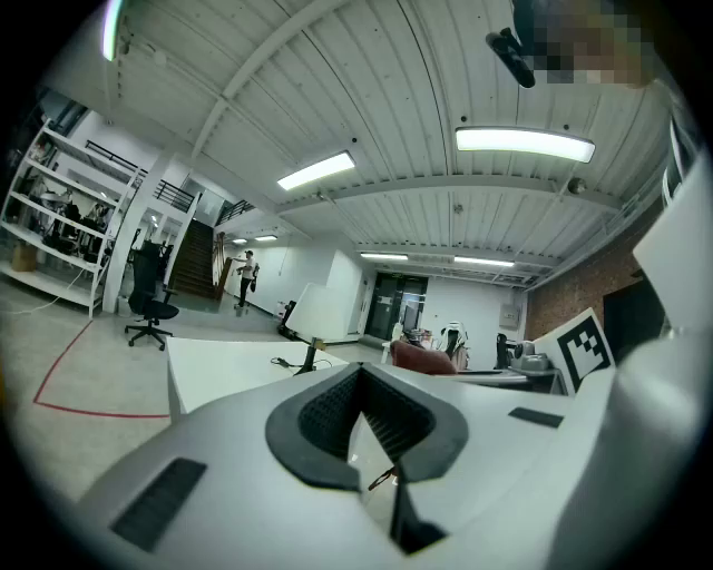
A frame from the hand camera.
The camera sees the surface at (379,167) at a depth of 1.96 m.
Subtracting the depth of the surface at (406,177) from that of the surface at (255,302) gives 2.87 m.
Of the surface at (282,133) and the lamp at (321,316), the shallower in depth is the lamp at (321,316).
In the comparison between the surface at (409,318) and the surface at (388,290), the closer to the camera is the surface at (409,318).
Straight-line distance, the surface at (379,167) to the lamp at (321,316): 2.20 m.
From where the picture was taken, the surface at (250,360) is about 0.61 m away.
